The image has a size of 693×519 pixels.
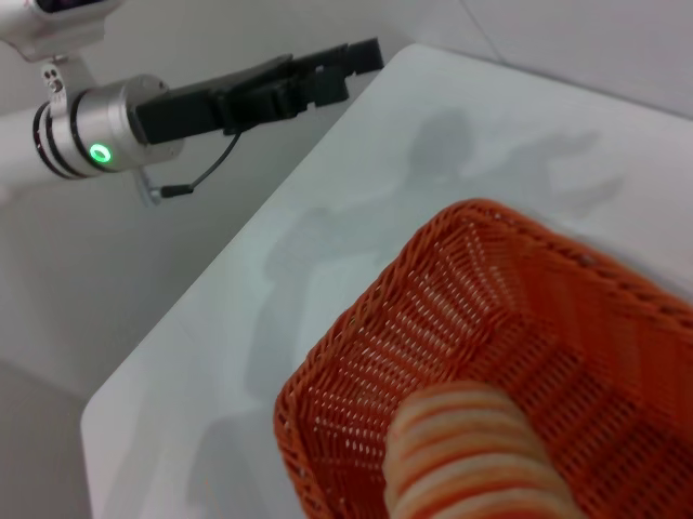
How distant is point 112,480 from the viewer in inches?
24.43

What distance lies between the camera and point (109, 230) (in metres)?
0.86

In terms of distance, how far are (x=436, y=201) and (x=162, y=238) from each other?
0.47m

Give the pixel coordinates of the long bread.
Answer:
(476,454)

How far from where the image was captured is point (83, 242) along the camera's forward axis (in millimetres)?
857

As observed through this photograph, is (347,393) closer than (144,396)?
Yes

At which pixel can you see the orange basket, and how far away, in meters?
(358, 336), 0.448 meters

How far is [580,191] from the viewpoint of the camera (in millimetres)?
507

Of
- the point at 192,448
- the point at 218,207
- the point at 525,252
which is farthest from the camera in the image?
the point at 218,207

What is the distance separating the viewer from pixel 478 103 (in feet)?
2.08

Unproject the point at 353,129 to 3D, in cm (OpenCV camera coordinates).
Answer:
(0.0, -14.8, 73.3)

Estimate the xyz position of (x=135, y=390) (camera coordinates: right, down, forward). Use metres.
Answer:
(-0.227, 0.135, 0.686)

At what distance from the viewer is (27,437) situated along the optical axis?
95.2 cm

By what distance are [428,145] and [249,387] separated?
287mm

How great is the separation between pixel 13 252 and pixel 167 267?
0.634ft

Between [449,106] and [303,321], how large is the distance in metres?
0.26

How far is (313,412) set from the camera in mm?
448

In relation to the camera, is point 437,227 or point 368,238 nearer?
point 437,227

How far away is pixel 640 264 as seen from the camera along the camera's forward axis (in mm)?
442
